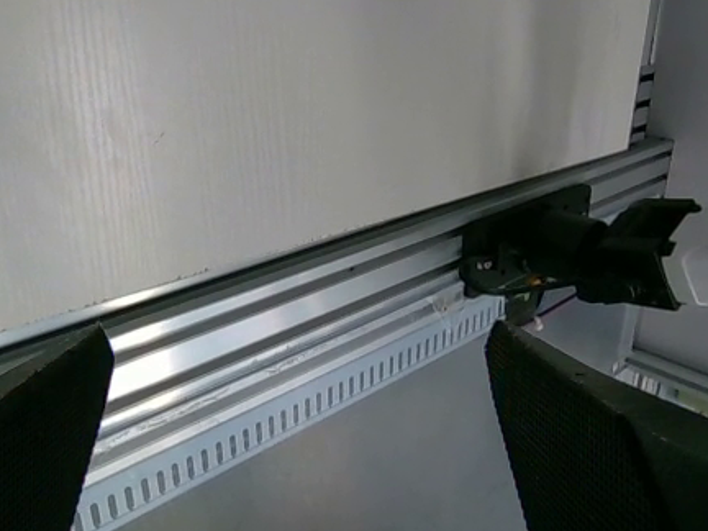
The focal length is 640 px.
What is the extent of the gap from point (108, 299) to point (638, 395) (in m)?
0.30

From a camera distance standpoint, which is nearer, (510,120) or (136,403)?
(136,403)

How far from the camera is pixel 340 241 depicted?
0.47 meters

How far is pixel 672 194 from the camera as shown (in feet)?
2.74

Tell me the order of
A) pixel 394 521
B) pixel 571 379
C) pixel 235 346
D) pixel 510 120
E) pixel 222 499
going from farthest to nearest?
pixel 394 521, pixel 510 120, pixel 222 499, pixel 235 346, pixel 571 379

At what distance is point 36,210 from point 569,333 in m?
0.62

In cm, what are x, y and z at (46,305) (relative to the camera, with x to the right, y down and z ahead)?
(-16.0, 2.1, 32.1)

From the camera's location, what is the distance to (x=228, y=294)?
1.329 feet

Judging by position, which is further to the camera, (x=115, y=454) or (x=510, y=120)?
(x=510, y=120)

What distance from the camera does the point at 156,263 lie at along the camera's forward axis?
14.17 inches

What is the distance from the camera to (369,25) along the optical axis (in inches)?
16.62

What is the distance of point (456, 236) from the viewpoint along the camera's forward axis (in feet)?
1.83

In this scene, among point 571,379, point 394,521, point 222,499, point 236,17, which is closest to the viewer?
point 571,379

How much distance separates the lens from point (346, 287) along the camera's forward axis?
47.9 cm

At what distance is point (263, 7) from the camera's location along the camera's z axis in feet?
1.19

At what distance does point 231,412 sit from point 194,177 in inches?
6.54

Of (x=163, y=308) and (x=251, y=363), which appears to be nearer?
(x=163, y=308)

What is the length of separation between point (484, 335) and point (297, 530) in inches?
10.01

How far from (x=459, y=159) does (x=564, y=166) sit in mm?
174

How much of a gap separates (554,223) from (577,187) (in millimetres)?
97

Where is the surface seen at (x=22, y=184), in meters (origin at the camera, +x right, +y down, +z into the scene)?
(-0.160, -0.039, 0.295)

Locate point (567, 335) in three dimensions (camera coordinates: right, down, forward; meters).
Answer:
(0.246, 0.080, 0.762)

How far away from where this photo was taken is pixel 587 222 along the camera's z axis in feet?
1.90
